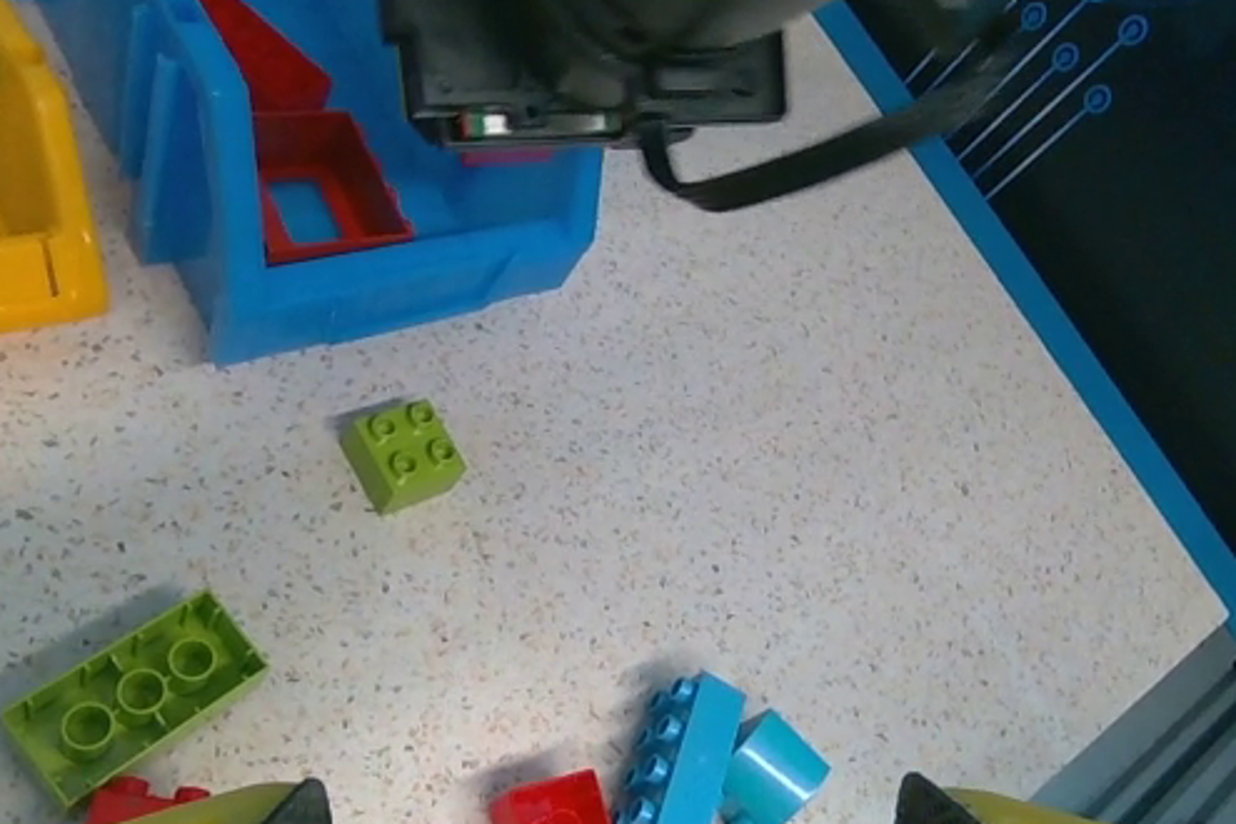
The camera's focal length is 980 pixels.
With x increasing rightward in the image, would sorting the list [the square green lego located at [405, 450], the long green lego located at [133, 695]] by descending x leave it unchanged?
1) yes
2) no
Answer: 1) yes
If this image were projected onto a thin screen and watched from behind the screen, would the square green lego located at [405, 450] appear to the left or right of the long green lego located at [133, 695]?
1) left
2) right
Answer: 1) left
